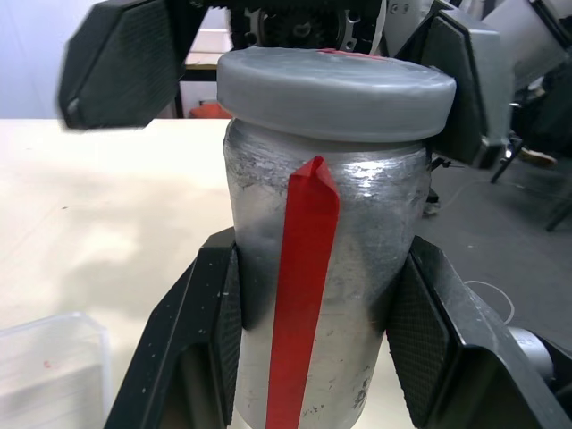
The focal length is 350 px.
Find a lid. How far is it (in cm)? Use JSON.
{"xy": [335, 89], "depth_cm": 5.6}
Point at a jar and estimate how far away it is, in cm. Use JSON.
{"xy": [317, 296], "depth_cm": 7.0}
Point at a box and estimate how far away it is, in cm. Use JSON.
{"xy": [49, 370], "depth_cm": 23.5}
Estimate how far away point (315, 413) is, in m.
0.088
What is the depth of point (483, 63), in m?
0.063
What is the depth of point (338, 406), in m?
0.089
